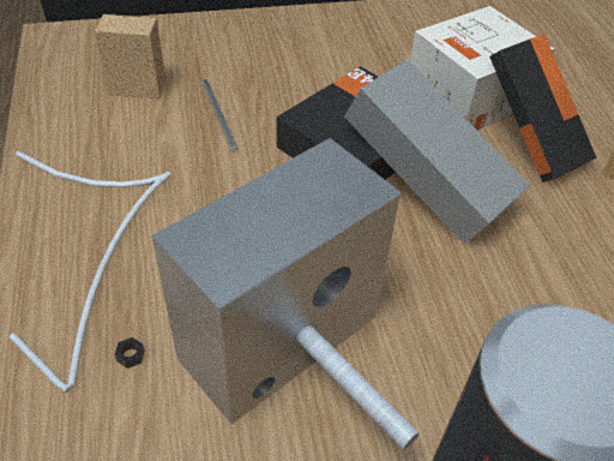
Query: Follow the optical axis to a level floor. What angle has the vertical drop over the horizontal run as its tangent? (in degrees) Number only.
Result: 48
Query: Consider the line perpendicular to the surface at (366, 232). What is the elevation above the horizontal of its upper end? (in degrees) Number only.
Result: 0
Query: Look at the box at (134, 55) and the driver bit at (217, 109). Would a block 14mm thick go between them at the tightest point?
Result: yes
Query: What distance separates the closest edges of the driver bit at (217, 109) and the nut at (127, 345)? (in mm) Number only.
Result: 155
